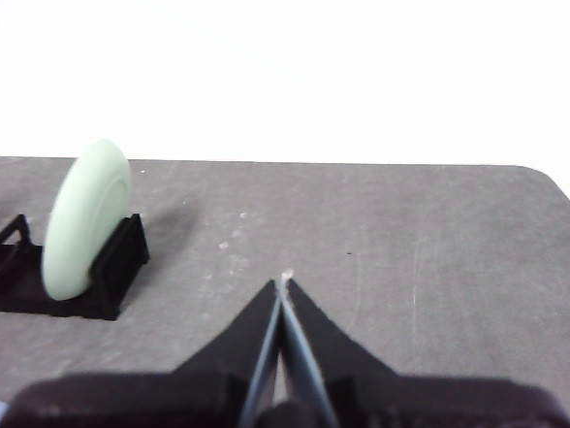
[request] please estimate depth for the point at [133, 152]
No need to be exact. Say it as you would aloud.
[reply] eight hundred seventy-five millimetres
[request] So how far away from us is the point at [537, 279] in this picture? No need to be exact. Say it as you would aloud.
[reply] five hundred seventy-six millimetres
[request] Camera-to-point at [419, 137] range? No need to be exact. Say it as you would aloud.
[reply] eight hundred thirteen millimetres
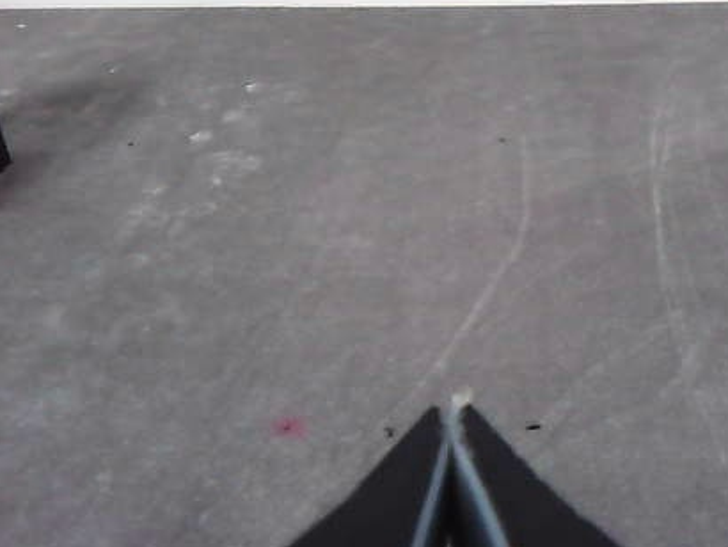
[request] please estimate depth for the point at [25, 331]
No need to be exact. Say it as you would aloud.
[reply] three hundred fifty-four millimetres
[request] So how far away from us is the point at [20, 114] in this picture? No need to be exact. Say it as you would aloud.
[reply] five hundred forty-seven millimetres
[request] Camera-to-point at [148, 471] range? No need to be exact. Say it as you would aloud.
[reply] two hundred eighty-three millimetres
